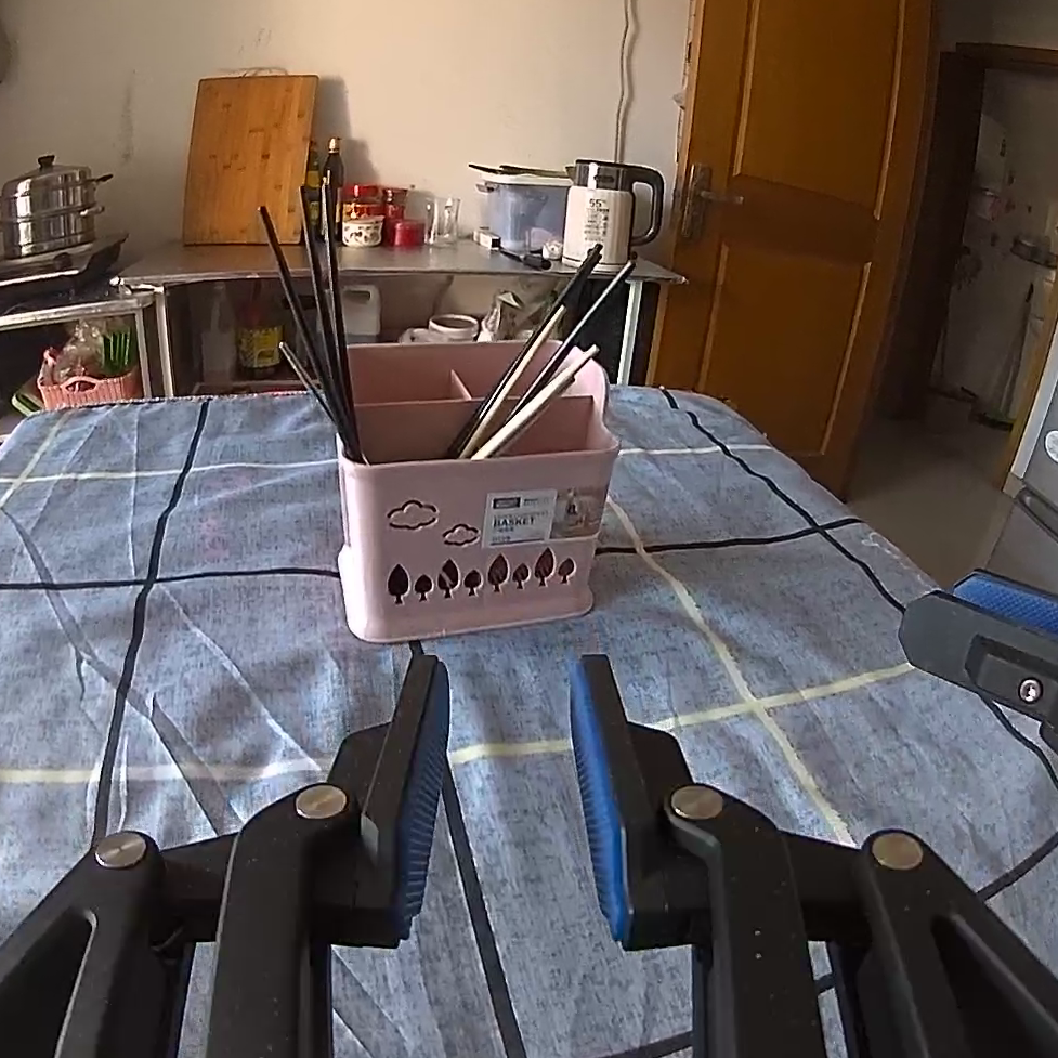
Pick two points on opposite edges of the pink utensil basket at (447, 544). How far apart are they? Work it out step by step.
Physical size: about 14.1 cm
Opposite edges: (341, 492), (606, 492)
Size in the image = 606 - 341 = 265 px
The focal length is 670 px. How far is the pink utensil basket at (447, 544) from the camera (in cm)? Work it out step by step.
Depth = focal length * physical size / size in the image = 670 * 14.1 / 265 = 35.6 cm
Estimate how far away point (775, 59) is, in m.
1.26
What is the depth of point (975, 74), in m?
2.14
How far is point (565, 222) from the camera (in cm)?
135.4
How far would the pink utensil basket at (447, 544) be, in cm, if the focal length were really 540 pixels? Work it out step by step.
Depth = focal length * physical size / size in the image = 540 * 14.1 / 265 = 28.7 cm
